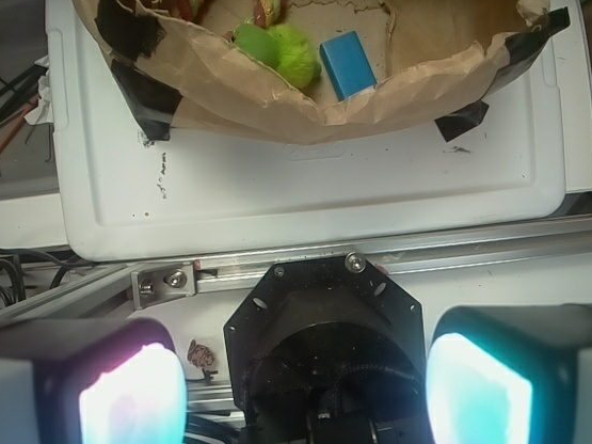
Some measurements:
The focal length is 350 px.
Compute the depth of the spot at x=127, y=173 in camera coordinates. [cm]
28.1 centimeters

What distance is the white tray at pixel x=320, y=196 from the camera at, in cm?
28.5 centimeters

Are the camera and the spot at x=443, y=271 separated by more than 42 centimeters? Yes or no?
no

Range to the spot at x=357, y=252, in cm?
28.8 centimeters

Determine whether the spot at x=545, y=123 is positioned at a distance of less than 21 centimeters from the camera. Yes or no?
no

